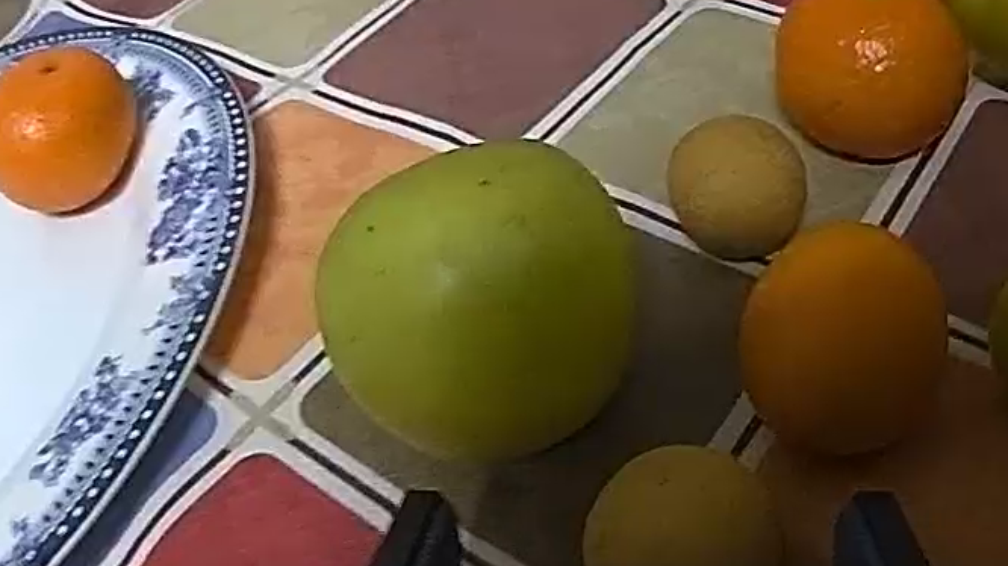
Horizontally speaking, is the stemmed mandarin at <868, 61> between the small brown-green fruit at <681, 544> and the right edge of the image? Return JSON.
=> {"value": "yes"}
When the small brown-green fruit at <681, 544> is spotted before the stemmed mandarin at <868, 61> during a straight side-to-side glance across the photo, toward which side, right or left, is the glance moving? Return JSON.
=> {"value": "right"}
After a quarter turn to the right, which edge would the blue-rimmed white plate at <203, 215> be closer to, the top or bottom? Return JSON.
=> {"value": "top"}
